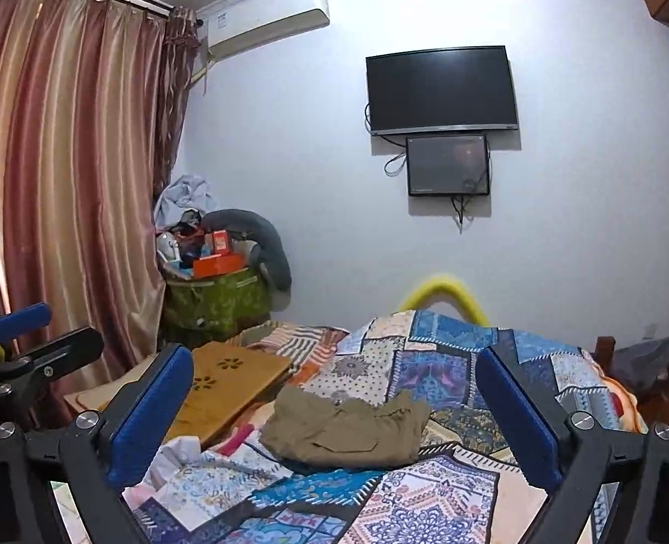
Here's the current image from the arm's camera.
**Question:** Tell me which of the surface at [233, 179] and the surface at [111, 249] sits nearer to the lens.
**Answer:** the surface at [111, 249]

**Question:** I need the actual distance from the surface at [43, 243] to the surface at [111, 249], not the on-screen one. Roughly is fine. Write numbers in words.
**Answer:** forty-one centimetres

**Question:** Is the surface at [536, 93] out past 60 centimetres from the camera?
**Answer:** yes

**Question:** How far is the surface at [536, 93] located from the surface at [377, 191]? Roughly is fine. Write numbers in words.
**Answer:** one hundred centimetres

**Question:** What is the true 3D distance from the surface at [435, 264] to the surface at [233, 179]? Roughly is fine. Write numbers in words.
**Answer:** one hundred thirty-two centimetres

**Question:** Quick sanity check: the surface at [555, 76] more than 60 centimetres out from the camera?
**Answer:** yes

**Question:** What is the depth value of the surface at [435, 264]? Roughly is fine. Write numbers in words.
**Answer:** one hundred sixty-six centimetres

**Question:** Say the depth of the surface at [43, 243]. Roughly is fine. Write numbers in words.
**Answer:** one hundred fifteen centimetres

